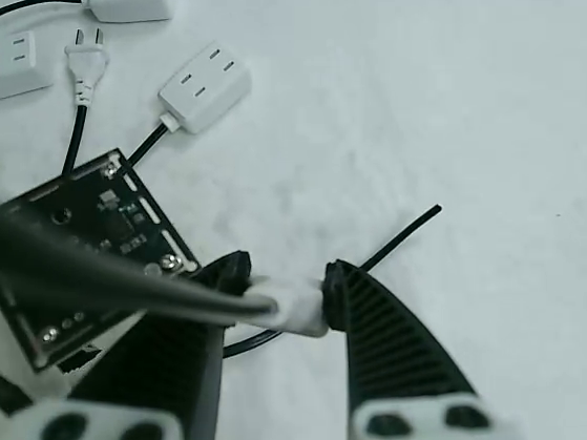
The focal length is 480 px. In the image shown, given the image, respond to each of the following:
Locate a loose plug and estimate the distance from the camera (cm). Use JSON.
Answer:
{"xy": [87, 61], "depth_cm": 27.7}

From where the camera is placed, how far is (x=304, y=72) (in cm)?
27.9

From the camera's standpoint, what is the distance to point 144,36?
0.965 ft

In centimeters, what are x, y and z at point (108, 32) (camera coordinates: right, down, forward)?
(-11.6, -11.8, 29.5)

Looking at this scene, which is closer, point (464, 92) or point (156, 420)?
point (156, 420)

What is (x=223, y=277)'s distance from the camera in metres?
0.123

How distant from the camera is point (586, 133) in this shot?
254 millimetres

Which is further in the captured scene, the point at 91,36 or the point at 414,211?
the point at 91,36

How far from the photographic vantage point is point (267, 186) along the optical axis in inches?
10.20

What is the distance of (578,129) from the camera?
256 millimetres

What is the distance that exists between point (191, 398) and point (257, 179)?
18.4cm

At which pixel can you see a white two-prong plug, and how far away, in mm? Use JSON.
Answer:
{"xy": [292, 308], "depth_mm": 125}

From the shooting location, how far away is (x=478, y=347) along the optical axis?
226mm

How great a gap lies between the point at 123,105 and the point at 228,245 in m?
0.109

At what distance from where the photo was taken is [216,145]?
0.881 feet

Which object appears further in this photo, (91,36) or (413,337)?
(91,36)

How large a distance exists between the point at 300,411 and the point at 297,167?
0.123 m

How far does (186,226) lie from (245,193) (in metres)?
0.036

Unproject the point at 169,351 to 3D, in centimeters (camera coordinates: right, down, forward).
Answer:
(-2.5, 2.6, 9.6)
